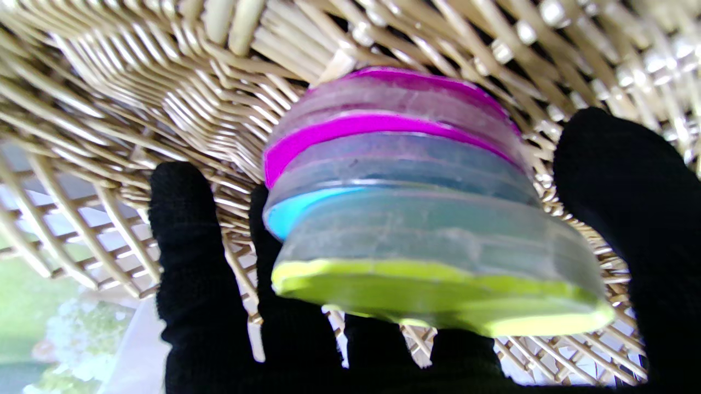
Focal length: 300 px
Please estimate how far the spot at (429,96) lies from the spot at (217,57).
[a] 2 inches
[b] 1 inch
a

Is the spot at (21,170) more in the foreground than the spot at (372,185)?
[a] Yes
[b] No
b

Could you estimate how far the spot at (570,49) is from the camera?
[a] 1 inch
[b] 3 inches
[c] 2 inches
b

